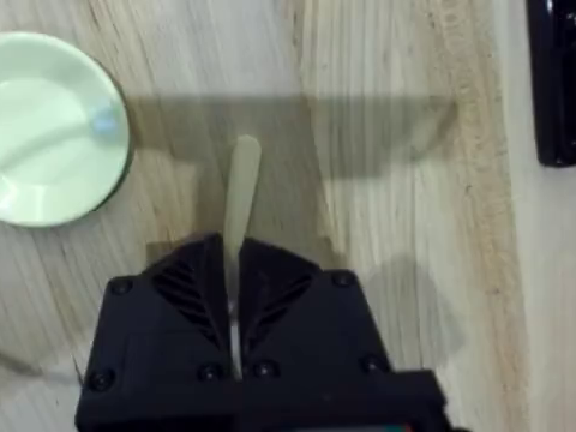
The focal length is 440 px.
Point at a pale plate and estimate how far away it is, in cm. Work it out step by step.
Position in the image: (29, 127)
Edge pixels: (30, 34), (30, 226)
Size in pixels = 226 - 34 = 192 px
True size ~ 7.9 cm
Depth = focal length * true size / size in pixels = 440 * 7.9 / 192 = 18.1 cm
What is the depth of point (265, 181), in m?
0.204
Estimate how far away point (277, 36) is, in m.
0.192
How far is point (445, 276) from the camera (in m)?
0.221
